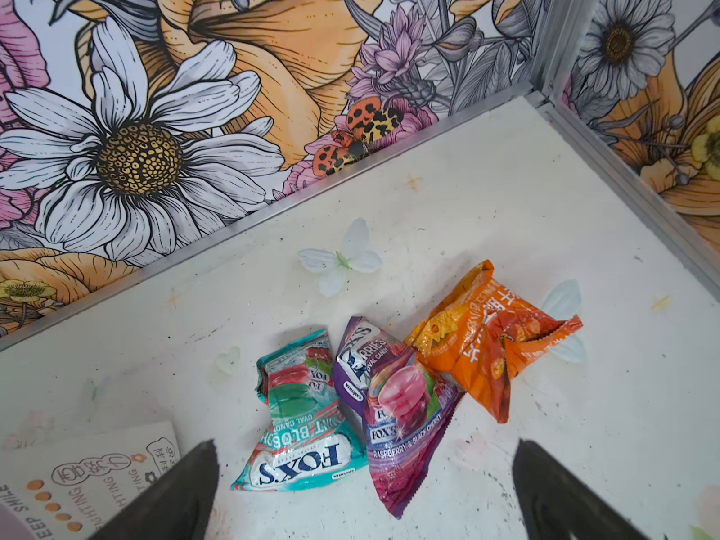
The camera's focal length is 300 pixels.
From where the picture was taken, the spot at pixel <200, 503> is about 3.1 inches away.
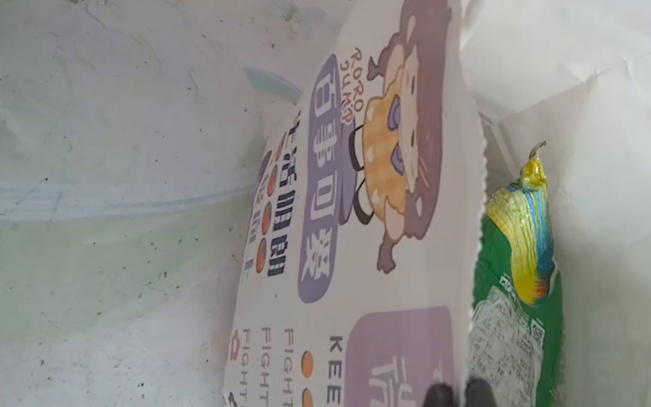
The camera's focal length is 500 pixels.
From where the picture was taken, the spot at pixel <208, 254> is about 13.1 inches away.
